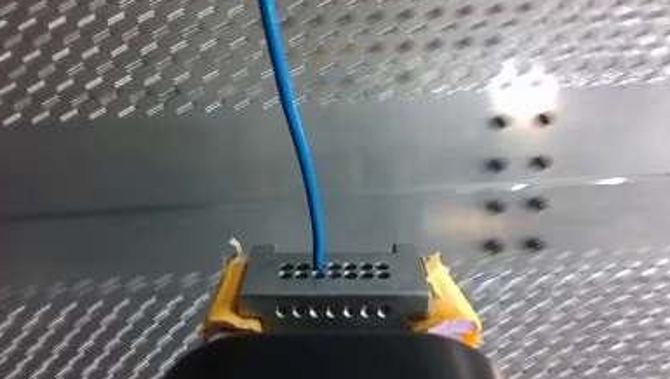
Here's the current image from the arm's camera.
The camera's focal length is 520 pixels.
Looking through the camera, the surface at (39, 30) is about 13.8 in away.
In camera coordinates, the surface at (315, 141) has a depth of 14.6 in.
In camera coordinates, the grey connector at (333, 284) has a depth of 4.5 in.
In camera coordinates, the surface at (206, 0) has a depth of 13.8 in.
The distance separating the surface at (39, 30) and the surface at (315, 141) is roughly 7.8 in.
Measured in 3D, the distance from the grey connector at (333, 284) to the surface at (143, 80) is 11.5 in.
Relative to the camera, the surface at (180, 70) sits at a depth of 14.1 in.
Looking through the camera, the surface at (247, 211) is about 14.9 in away.
